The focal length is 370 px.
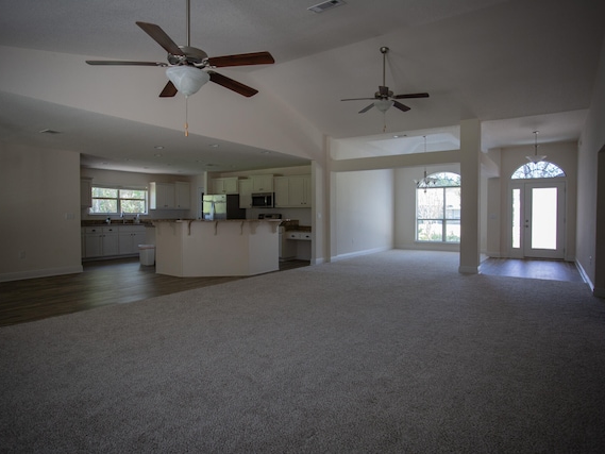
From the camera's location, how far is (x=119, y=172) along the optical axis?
34.3 feet

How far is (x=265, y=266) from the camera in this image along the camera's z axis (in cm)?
759

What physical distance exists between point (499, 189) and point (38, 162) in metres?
10.9

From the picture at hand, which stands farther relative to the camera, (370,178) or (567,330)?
(370,178)

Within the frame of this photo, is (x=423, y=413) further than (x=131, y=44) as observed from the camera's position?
No

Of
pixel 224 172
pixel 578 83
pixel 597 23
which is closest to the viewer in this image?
pixel 597 23

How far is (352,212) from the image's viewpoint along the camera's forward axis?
10.2 metres

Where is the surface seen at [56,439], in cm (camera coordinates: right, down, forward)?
(-126, 109, 188)

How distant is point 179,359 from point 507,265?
819 centimetres

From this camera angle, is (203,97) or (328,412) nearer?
(328,412)

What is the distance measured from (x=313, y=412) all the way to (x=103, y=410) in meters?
1.22

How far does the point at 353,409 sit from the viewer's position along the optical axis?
2.20m

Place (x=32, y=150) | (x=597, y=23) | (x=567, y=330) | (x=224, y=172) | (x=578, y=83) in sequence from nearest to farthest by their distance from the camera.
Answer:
(x=567, y=330)
(x=597, y=23)
(x=578, y=83)
(x=32, y=150)
(x=224, y=172)

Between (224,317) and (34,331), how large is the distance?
1.86 m

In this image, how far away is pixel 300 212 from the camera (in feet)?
33.0

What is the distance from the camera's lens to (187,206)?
12061 mm

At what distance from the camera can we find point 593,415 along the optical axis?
219cm

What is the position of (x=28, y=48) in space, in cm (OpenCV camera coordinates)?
(-297, -193, 396)

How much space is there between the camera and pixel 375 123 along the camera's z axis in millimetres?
7848

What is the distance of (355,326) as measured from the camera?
3835 millimetres

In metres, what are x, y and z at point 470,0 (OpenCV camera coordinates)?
(1.81, -2.44, 4.10)

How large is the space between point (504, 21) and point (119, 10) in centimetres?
440

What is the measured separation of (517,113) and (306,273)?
4.72m
